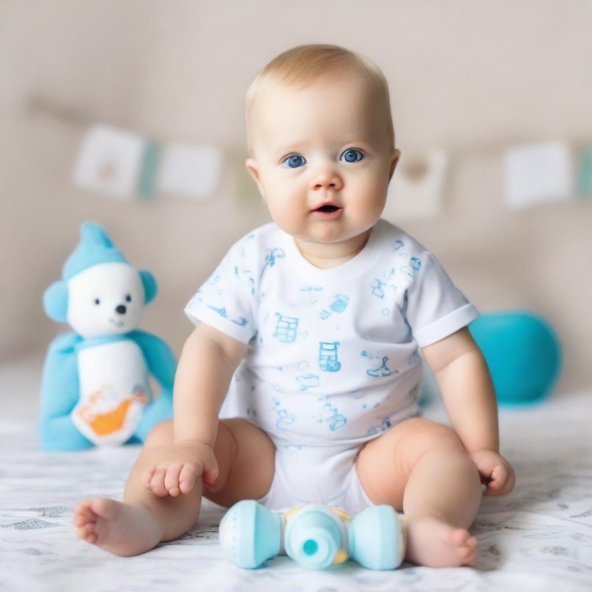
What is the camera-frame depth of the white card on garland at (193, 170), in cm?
231.1
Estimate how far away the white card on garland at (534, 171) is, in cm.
221.5
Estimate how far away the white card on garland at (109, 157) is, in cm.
230.5
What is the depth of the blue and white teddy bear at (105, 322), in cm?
156.7
